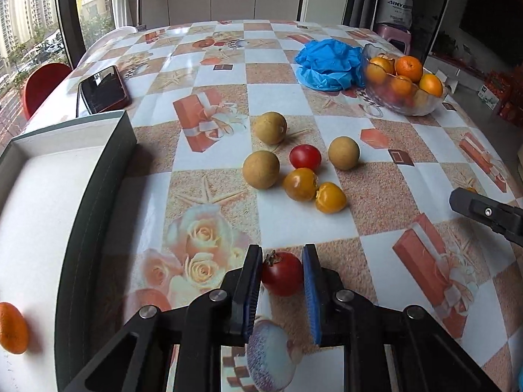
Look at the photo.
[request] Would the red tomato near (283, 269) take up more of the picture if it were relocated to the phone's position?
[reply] no
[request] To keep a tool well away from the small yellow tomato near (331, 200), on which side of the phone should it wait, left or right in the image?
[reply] left
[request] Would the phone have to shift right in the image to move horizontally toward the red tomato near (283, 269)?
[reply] yes
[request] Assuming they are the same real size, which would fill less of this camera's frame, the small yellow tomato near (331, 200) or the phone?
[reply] the phone
